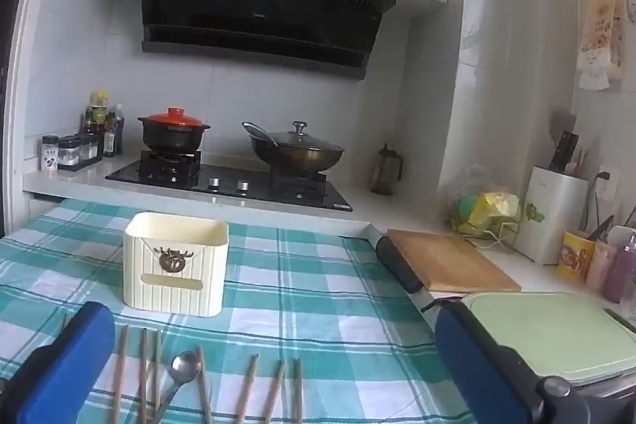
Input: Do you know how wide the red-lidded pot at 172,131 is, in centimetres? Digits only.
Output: 20.9
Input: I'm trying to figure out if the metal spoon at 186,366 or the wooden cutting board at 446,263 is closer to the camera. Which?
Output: metal spoon
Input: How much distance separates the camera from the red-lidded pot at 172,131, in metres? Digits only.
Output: 1.229
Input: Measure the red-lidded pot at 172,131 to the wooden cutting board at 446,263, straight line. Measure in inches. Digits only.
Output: 35.8
